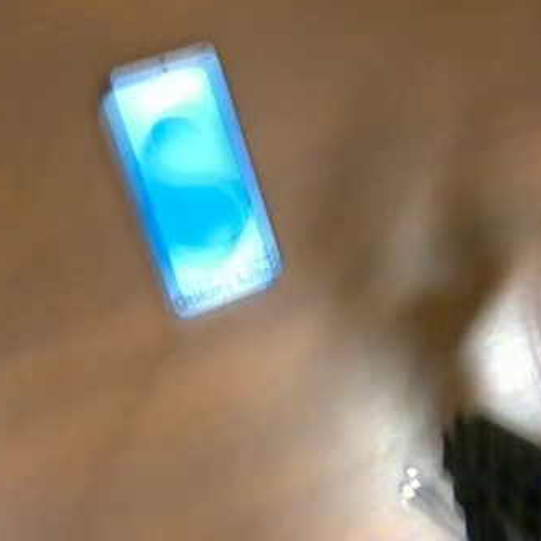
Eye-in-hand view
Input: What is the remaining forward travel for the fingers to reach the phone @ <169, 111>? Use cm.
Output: 28.4
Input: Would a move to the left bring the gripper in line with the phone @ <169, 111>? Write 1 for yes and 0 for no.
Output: 1
